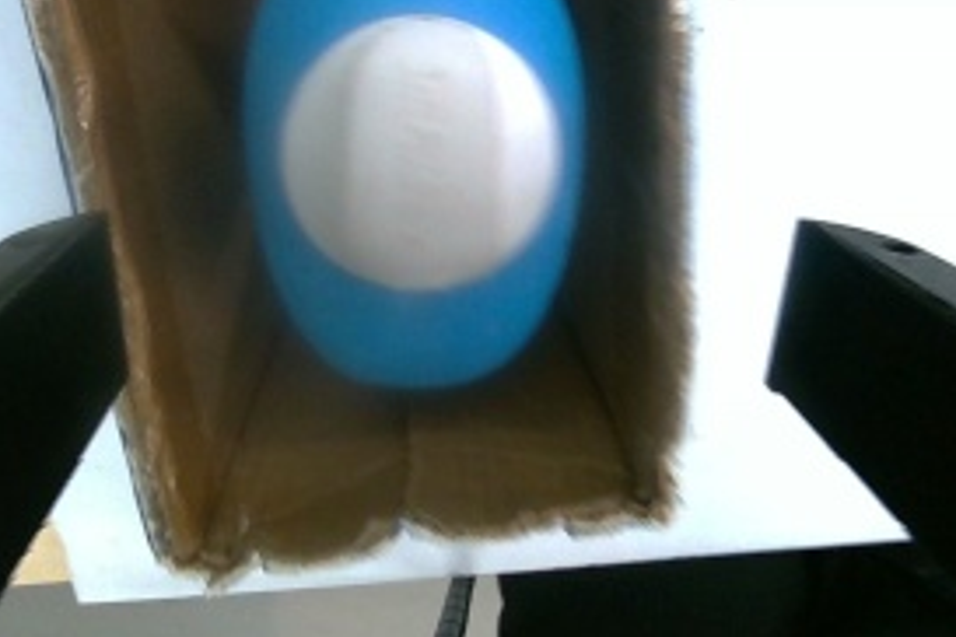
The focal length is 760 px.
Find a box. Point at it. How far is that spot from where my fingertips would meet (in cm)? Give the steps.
Where the fingertips would meet: pixel (436, 275), depth ≈ 11.4 cm
Box: pixel (470, 460), depth ≈ 15.2 cm
Ahead = object depth - fingertip depth = 15.2 - 11.4 = 3.8 cm
Right of the fingertips ≈ 1.0 cm
Down from the fingertips ≈ 4.0 cm
Straight-line distance = √(ahead² + right² + down²) = √(3.8² + 1.0² + 4.0²) = 5.6 cm
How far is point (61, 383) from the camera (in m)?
0.084
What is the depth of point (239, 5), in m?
0.241
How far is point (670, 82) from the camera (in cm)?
11.4
